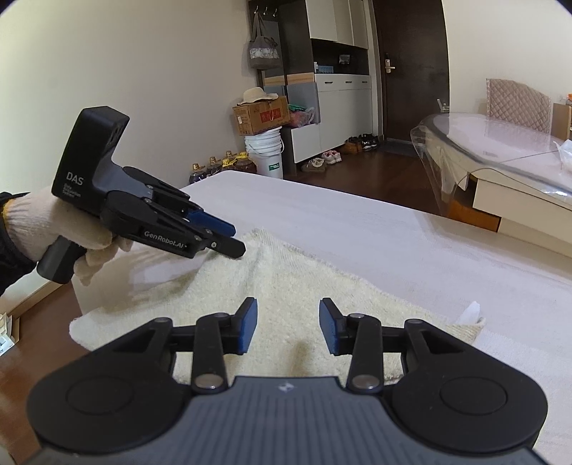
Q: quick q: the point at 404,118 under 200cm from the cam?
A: no
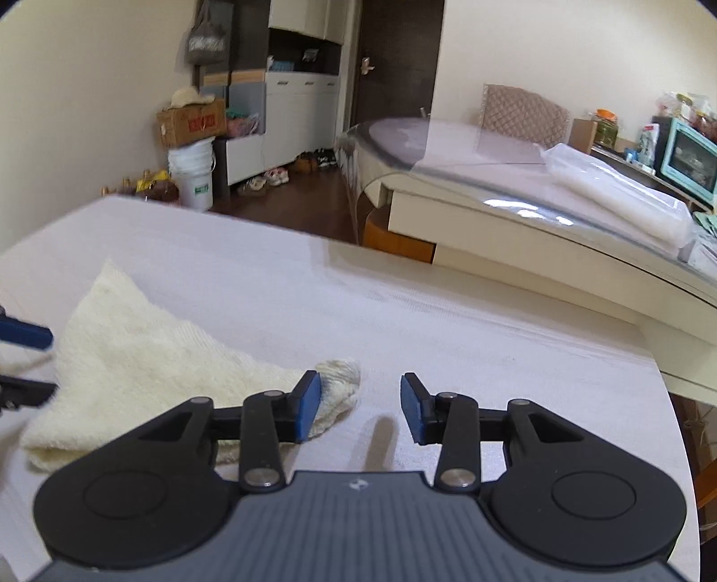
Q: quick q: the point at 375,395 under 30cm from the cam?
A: yes
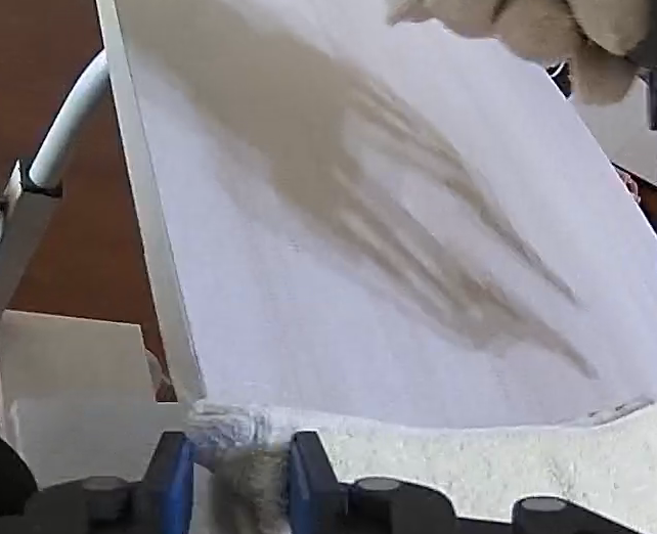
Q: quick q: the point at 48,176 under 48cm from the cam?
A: yes
